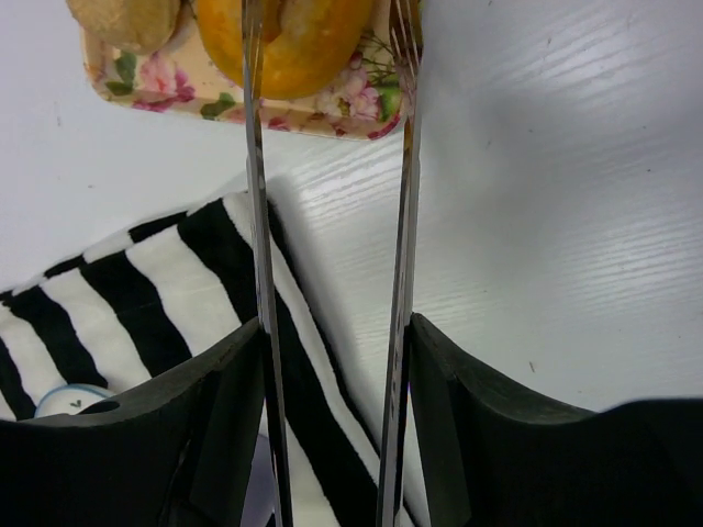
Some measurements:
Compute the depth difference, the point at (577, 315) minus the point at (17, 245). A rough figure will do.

-16 centimeters

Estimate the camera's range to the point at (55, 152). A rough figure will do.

32 centimeters

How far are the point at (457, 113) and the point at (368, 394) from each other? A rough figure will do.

18 centimeters

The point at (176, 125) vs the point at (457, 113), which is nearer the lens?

the point at (457, 113)

